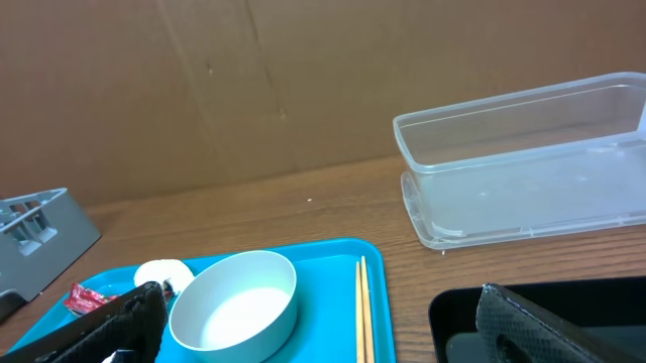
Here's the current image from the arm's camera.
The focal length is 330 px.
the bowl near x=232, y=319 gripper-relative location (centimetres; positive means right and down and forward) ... [-9.1, 20.0, 17.5]
